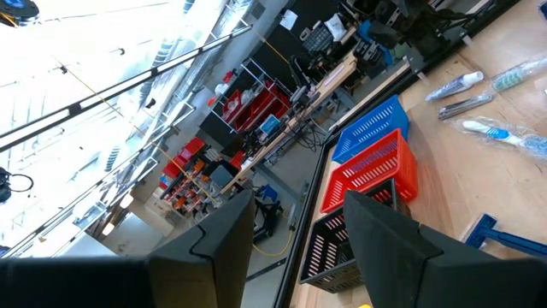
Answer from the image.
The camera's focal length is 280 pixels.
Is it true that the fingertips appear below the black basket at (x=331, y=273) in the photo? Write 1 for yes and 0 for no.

0

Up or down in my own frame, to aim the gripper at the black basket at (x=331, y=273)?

down

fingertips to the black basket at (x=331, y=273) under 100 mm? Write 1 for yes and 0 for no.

0

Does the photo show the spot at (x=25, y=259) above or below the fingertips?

below

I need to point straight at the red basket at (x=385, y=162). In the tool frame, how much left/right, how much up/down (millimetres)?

right: 172 mm and down: 111 mm

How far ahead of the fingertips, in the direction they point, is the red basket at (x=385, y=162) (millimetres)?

337 mm

